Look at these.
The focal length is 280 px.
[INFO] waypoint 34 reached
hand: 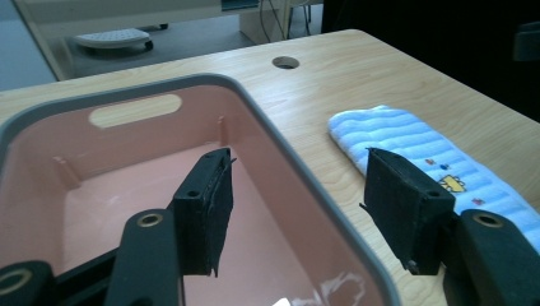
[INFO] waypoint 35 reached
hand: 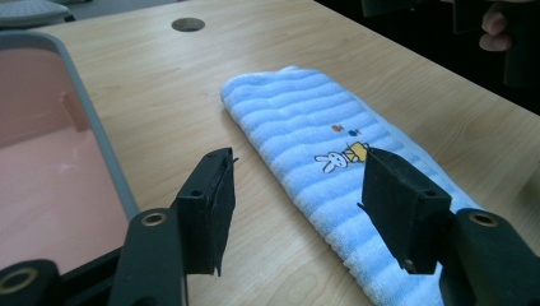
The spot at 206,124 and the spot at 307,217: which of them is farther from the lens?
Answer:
the spot at 206,124
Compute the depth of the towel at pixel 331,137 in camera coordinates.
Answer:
about 10.0 inches
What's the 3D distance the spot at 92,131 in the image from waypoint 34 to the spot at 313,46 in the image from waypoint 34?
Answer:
about 17.2 inches
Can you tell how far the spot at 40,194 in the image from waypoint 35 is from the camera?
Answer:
about 8.3 inches
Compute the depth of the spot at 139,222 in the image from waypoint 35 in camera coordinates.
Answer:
about 2.5 inches
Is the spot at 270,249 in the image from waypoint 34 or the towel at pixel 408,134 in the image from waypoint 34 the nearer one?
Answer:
the spot at 270,249 in the image from waypoint 34
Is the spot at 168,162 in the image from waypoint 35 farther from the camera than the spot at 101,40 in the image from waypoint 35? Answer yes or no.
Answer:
no
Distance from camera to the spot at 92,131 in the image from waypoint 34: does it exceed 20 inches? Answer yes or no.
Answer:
no
